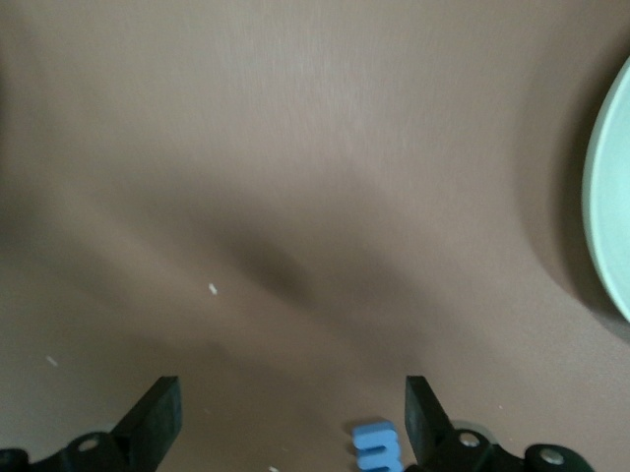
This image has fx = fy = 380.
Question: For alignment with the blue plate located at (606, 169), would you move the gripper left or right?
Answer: It's right for the blue plate located at (606, 169).

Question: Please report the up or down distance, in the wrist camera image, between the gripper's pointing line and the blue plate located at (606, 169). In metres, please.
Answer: Just 0.094 meters up.

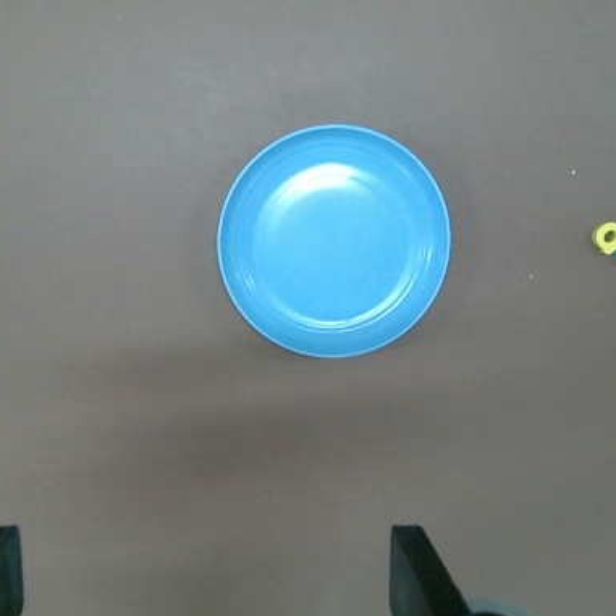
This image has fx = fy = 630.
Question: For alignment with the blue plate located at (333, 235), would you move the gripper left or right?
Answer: It's right for the blue plate located at (333, 235).

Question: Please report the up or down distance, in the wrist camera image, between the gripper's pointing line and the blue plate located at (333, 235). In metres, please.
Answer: Just 0.087 meters up.

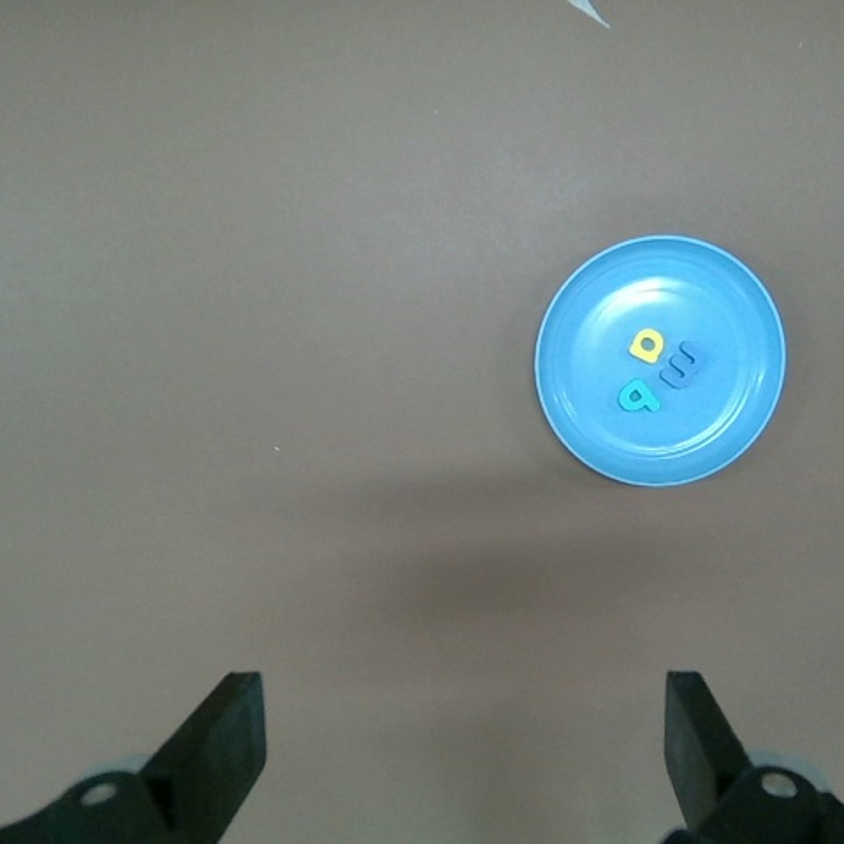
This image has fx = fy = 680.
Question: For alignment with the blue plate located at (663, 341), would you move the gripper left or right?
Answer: It's right for the blue plate located at (663, 341).

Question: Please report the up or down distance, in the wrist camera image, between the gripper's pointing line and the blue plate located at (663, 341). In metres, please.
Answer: Just 0.099 meters up.

